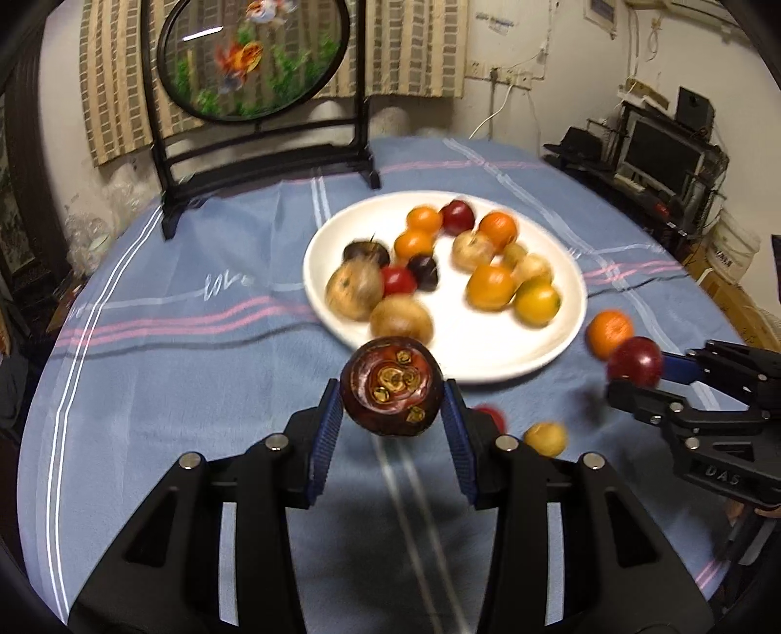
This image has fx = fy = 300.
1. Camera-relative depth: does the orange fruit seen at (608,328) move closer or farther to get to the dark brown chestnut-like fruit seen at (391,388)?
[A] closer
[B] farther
A
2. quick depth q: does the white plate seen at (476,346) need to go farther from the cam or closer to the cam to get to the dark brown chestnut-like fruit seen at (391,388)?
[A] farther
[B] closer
B
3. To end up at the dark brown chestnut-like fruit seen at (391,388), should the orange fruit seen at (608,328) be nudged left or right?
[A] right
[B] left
B
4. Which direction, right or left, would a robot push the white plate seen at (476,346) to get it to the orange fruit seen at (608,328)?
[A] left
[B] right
B
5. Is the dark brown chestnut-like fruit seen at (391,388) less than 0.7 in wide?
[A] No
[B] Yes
A
